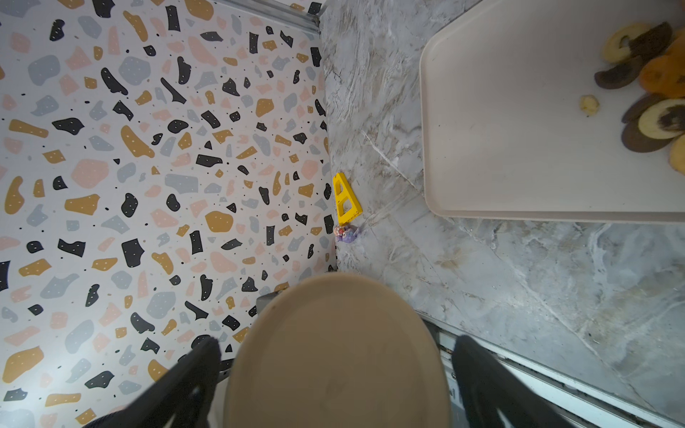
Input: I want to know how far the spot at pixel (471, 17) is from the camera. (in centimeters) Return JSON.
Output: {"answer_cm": 34}
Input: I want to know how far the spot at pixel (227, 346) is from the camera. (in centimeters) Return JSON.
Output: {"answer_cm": 64}
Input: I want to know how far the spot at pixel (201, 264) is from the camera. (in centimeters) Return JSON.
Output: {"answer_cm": 61}
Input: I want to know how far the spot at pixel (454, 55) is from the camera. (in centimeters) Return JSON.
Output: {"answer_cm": 36}
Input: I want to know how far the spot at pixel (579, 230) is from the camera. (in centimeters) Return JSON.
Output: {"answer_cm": 26}
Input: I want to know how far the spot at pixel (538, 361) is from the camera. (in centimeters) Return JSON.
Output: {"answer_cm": 31}
